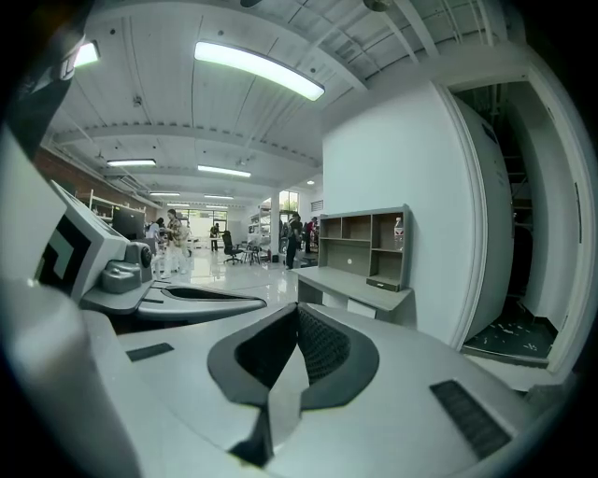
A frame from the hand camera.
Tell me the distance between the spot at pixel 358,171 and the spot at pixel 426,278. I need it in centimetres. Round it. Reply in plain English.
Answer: The direct distance between the spot at pixel 358,171 and the spot at pixel 426,278 works out to 108 centimetres.
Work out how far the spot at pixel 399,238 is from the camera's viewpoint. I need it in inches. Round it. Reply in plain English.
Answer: The camera is separated from the spot at pixel 399,238 by 33 inches.
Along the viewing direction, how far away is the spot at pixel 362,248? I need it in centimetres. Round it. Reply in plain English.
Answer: In this image, the depth of the spot at pixel 362,248 is roughly 121 centimetres.
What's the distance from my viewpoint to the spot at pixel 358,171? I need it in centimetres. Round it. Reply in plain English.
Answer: The spot at pixel 358,171 lies at roughly 123 centimetres from the camera.
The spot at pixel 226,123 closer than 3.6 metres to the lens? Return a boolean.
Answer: True
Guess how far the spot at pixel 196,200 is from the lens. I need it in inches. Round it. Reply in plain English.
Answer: The range from the camera to the spot at pixel 196,200 is 176 inches.
